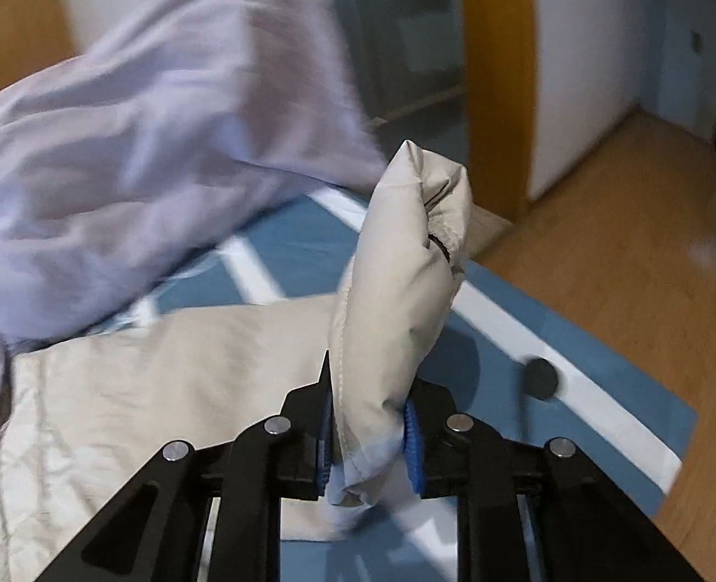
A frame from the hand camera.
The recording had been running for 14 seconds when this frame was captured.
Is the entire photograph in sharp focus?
No, parts of the photograph are noticeably blurred.
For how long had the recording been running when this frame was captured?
The recording had been running for 14 seconds.
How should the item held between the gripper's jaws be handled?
It should be held firmly but gently and moved slowly, so that the soft fabric is neither dropped nor snagged.
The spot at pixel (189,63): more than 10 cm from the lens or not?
yes
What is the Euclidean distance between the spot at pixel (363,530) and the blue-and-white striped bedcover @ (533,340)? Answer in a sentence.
The segment joining the spot at pixel (363,530) and the blue-and-white striped bedcover @ (533,340) has a length of 15.1 cm.
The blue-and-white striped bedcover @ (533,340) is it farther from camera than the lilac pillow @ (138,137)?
no
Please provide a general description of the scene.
A black two-jawed gripper is holding up a bunched section of cream-coloured fabric above a blue surface with white stripes. More pale fabric lies to the left, with a lilac cloth item behind it. A wood-toned floor and a pale wall are visible on the right.
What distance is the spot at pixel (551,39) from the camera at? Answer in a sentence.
The camera is separated from the spot at pixel (551,39) by 83.3 cm.
